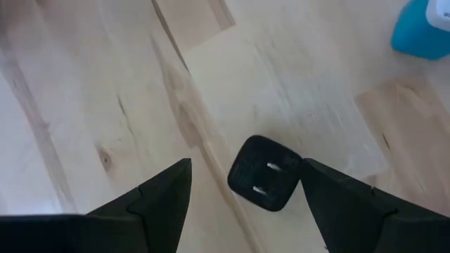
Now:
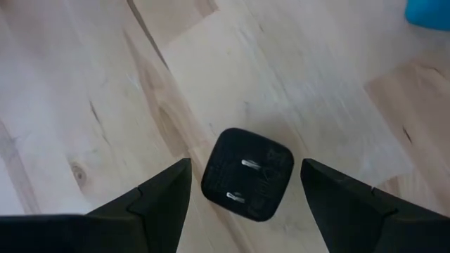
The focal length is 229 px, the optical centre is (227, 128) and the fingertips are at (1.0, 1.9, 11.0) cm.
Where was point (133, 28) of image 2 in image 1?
[158, 34]
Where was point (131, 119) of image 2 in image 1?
[153, 113]
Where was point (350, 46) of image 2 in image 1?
[344, 64]
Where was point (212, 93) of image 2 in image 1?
[226, 95]
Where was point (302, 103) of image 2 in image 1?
[302, 109]
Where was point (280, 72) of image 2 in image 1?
[285, 82]
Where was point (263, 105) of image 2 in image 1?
[268, 108]
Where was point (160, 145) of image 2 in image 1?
[178, 137]
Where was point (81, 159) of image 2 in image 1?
[107, 145]
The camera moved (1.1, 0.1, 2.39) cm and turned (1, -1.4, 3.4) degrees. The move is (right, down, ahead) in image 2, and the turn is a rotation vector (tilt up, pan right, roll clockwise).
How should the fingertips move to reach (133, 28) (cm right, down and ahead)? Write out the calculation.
Match in image 1: (158, 34)
Lens distortion: small
With the camera's turn undone = (158, 34) rotated by (-1, 1.4, -3.4) degrees = (159, 43)
Shift in x = 159 - 133 = 26 px
Pixels from centre = 159 - 227 = -68 px
Depth = (focal length · move right - pixels from centre · move ahead) / shift = (229 · 1.1 - (-68) · 2.39) / 26 = (251.9 - (-162.52)) / 26 = 414.42 / 26 = 15.9 cm
Right of the camera = (x - centre x) · depth / focal length = (133 - 227) · 15.9 / 229 = -6.5 cm
Down from the camera = (y - centre y) · depth / focal length = (28 - 128) · 15.9 / 229 = -6.9 cm
From the fingertips = (right, down, depth) - fingertips = (-6.5, -6.9, 15.9) - (1.0, 1.9, 11.0) = (-7.5, -8.8, 4.9) cm
If I closed now, would that point be between the fingertips? no
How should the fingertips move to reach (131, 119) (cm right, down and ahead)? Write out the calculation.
Match in image 1: (153, 113)
Lens distortion: small
With the camera's turn undone = (153, 113) rotated by (-1, 1.4, -3.4) degrees = (159, 121)
Shift in x = 159 - 131 = 28 px
Pixels from centre = 159 - 227 = -68 px
Depth = (focal length · move right - pixels from centre · move ahead) / shift = (229 · 1.1 - (-68) · 2.39) / 28 = (251.9 - (-162.52)) / 28 = 414.42 / 28 = 14.8 cm
Right of the camera = (x - centre x) · depth / focal length = (131 - 227) · 14.8 / 229 = -6.2 cm
Down from the camera = (y - centre y) · depth / focal length = (119 - 128) · 14.8 / 229 = -0.6 cm
From the fingertips = (right, down, depth) - fingertips = (-6.2, -0.6, 14.8) - (1.0, 1.9, 11.0) = (-7.2, -2.5, 3.8) cm
If I closed now, would that point be between the fingertips? no
